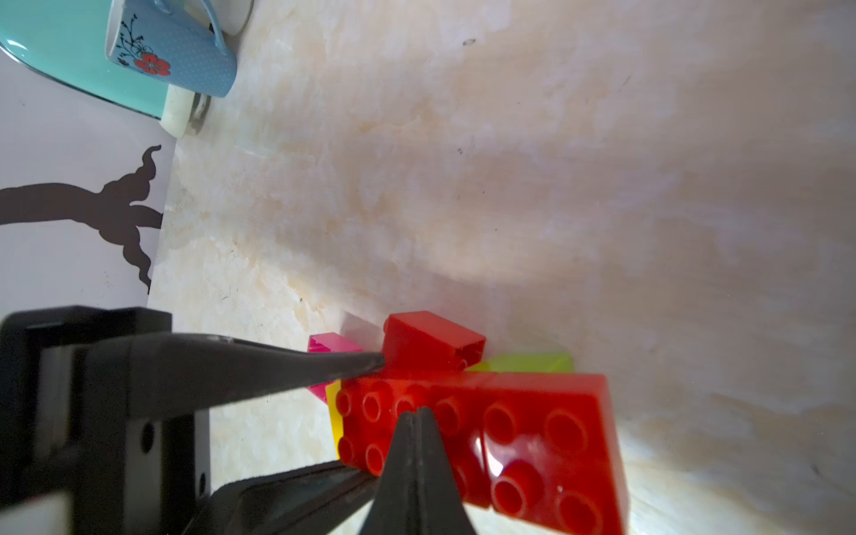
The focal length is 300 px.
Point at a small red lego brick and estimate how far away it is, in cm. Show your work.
Position in the image: (426, 342)
Edges: (384, 340), (485, 340)
Size in pixels = 485 − 384 = 101 px
Physical size ≈ 4.9 cm
Distance = focal length × physical size ÷ size in pixels = 300 × 4.9 ÷ 101 = 14.6 cm
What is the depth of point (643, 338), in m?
0.114
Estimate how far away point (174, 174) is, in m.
0.490
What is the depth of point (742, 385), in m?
0.098
